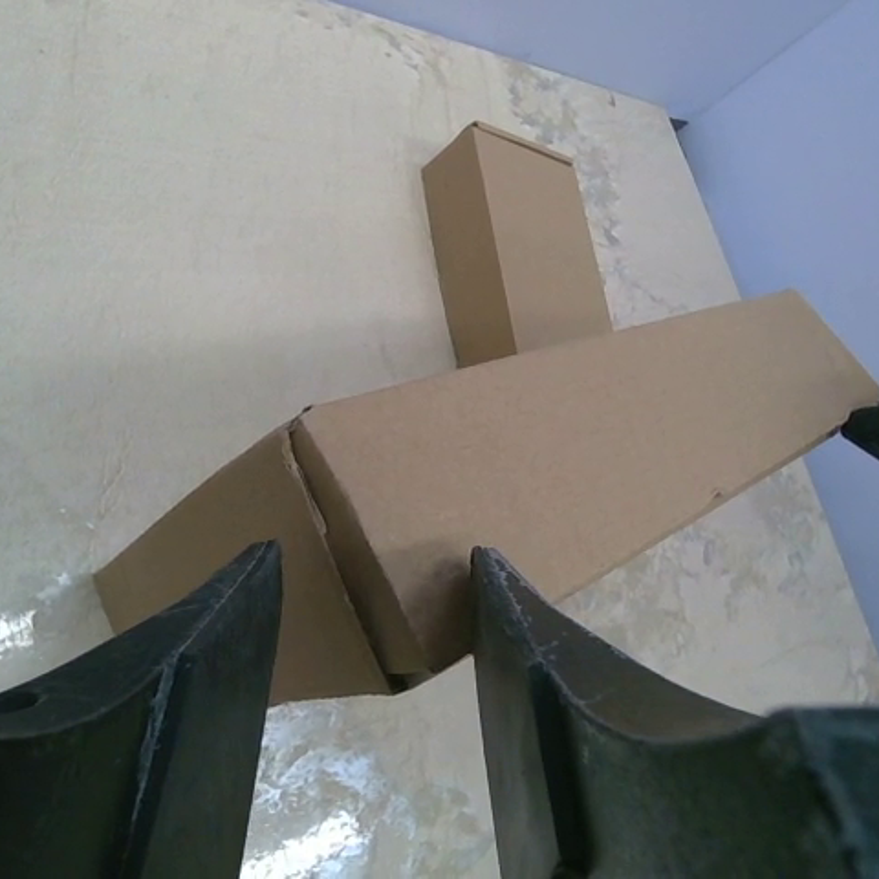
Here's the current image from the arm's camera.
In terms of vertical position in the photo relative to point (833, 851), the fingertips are further up.
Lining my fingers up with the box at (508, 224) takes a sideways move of 68 mm to the right.
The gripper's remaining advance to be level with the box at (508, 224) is 304 mm.
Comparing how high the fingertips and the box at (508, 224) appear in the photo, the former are lower.
